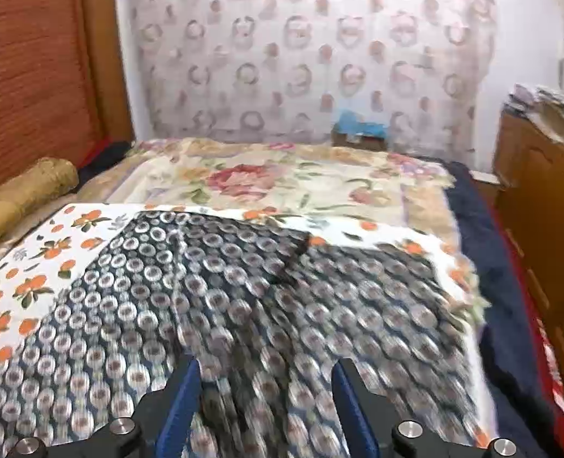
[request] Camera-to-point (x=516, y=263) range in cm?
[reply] 73.6 cm
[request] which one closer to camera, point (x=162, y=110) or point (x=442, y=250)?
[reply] point (x=442, y=250)
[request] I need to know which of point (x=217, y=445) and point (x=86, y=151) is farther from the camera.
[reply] point (x=86, y=151)
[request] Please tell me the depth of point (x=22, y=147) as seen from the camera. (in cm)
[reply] 86.0 cm
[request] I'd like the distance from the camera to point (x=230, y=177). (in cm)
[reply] 119.2 cm
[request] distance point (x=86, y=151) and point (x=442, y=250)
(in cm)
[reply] 136.0 cm
